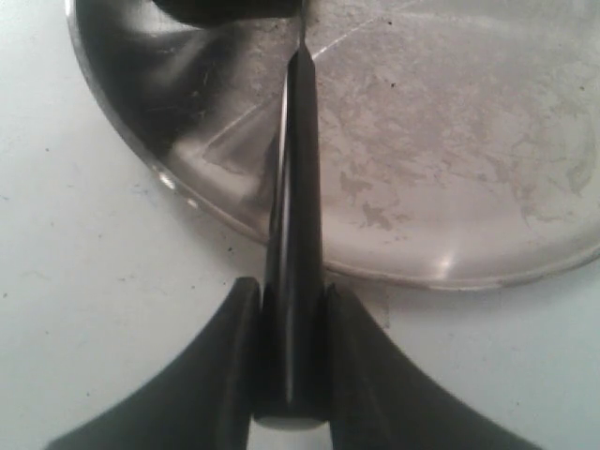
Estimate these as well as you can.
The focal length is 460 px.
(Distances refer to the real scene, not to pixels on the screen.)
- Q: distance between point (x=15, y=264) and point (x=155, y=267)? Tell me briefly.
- Close to 4.1 cm.
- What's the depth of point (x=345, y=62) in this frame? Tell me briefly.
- About 19.2 cm.
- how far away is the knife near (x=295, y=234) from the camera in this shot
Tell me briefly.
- Somewhere near 12.4 cm.
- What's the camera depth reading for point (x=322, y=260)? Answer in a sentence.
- It's roughly 12.5 cm from the lens.
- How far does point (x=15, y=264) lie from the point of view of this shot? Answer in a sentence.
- It's 14.2 cm away.
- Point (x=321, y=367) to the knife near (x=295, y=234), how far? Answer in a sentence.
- I get 3.5 cm.
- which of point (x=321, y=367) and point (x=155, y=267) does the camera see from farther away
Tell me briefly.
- Point (x=155, y=267), I'd say.
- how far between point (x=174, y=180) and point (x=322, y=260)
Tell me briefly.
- Approximately 6.0 cm.
